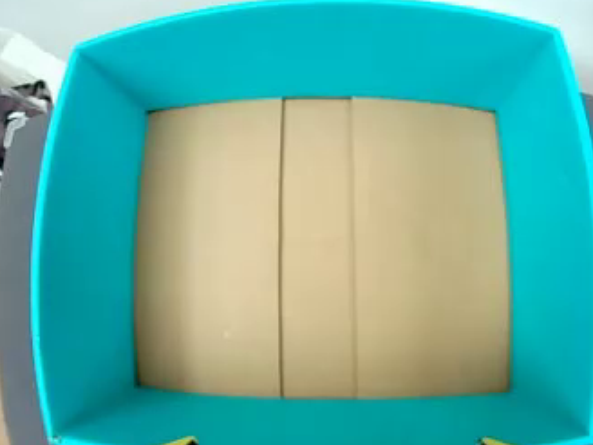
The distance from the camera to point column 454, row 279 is 32 centimetres.
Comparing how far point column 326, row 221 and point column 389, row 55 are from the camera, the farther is point column 326, row 221.
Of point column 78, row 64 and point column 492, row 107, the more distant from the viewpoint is point column 492, row 107.
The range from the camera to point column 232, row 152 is 36 centimetres.
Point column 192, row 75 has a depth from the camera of 32 centimetres.
